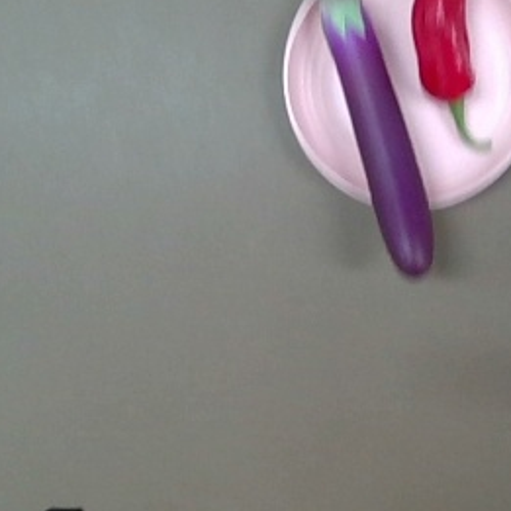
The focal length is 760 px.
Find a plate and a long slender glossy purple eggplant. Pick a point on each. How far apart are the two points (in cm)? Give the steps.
Plate: pixel (502, 102), depth ≈ 60.2 cm
Long slender glossy purple eggplant: pixel (398, 194), depth ≈ 55.7 cm
Difference in the image plane ≈ 11.5 cm
Depth difference = 60.2 − 55.7 = 4.5 cm
Distance = √(difference in the image plane² + depth difference²) = √(11.5² + 4.5²) = 12.3 cm
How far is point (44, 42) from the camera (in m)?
0.615
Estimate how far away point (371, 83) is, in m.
0.558
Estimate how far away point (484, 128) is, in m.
0.607
